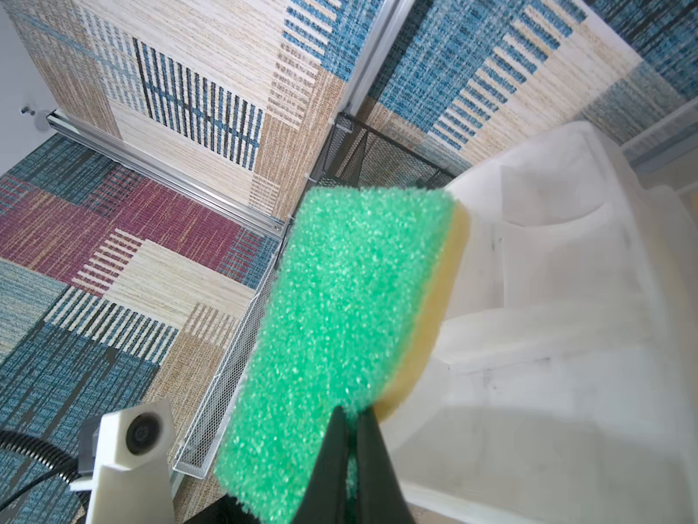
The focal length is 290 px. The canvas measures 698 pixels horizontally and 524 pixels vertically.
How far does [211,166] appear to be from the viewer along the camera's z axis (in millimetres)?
663

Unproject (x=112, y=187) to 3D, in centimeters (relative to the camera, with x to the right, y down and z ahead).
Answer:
(-53.2, -15.6, 66.6)

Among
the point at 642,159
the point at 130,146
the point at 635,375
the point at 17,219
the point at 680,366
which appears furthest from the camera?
the point at 130,146

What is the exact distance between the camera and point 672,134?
37.6 cm

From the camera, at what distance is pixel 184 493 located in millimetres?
538

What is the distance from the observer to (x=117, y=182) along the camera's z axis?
676 millimetres

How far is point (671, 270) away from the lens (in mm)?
145

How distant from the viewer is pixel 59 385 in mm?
518

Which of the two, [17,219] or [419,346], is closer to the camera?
[419,346]

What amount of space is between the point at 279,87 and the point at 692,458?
54.3cm

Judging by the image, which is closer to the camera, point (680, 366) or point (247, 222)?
point (680, 366)

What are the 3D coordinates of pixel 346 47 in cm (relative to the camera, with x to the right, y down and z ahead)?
(-0.3, -27.5, 40.2)

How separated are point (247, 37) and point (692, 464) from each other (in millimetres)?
553

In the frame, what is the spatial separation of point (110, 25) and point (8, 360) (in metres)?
0.538

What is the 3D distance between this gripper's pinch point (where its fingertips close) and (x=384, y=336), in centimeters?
2.9

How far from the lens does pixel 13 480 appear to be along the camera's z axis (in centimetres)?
46.0

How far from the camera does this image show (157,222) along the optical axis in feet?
2.234

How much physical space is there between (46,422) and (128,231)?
34.7 cm

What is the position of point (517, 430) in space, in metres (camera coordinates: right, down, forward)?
(0.107, 0.099, 0.185)

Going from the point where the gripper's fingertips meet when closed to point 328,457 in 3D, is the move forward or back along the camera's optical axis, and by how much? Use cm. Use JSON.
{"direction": "back", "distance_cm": 2.3}

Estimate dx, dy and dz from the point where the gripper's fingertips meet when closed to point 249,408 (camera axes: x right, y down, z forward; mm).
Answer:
(-39, 1, 16)

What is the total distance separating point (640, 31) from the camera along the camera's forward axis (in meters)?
0.315

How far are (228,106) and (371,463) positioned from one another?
58.5 centimetres

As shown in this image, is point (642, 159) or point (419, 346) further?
point (642, 159)

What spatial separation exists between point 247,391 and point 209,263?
0.650 metres

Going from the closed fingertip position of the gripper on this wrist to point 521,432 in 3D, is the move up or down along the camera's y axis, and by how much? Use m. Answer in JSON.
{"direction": "down", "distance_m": 0.049}

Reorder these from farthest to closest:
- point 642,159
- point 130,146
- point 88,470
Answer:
point 130,146
point 642,159
point 88,470
